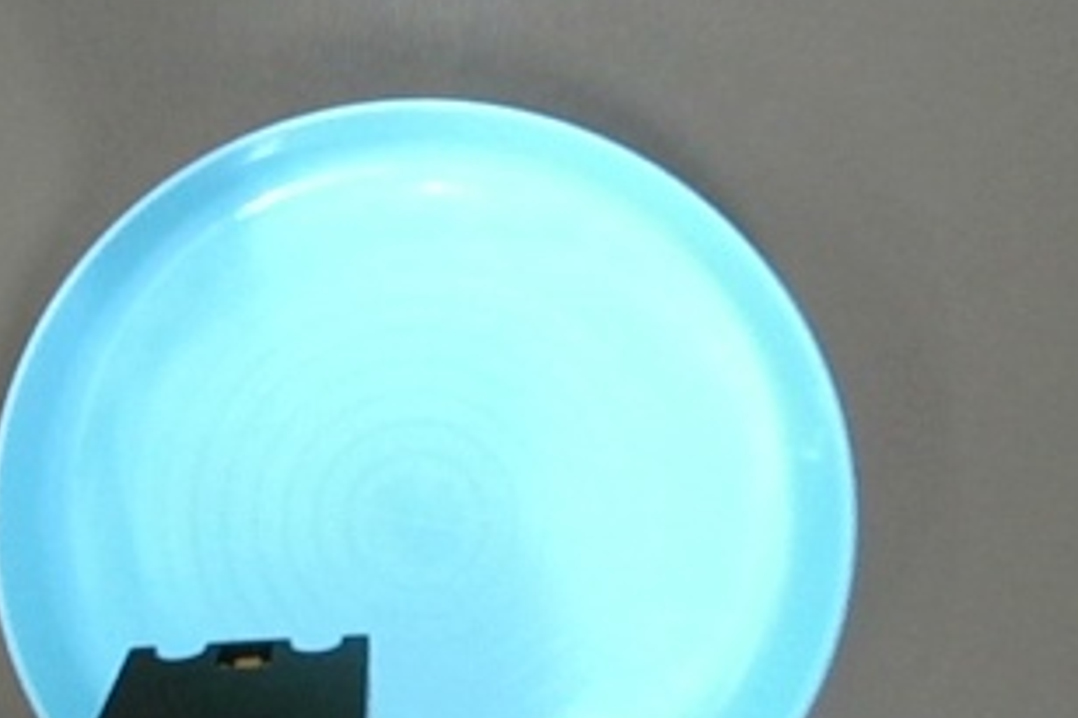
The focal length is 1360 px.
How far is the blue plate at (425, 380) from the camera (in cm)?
29.3
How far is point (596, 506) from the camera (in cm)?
30.3
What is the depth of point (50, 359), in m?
0.291
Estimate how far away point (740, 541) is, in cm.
30.0
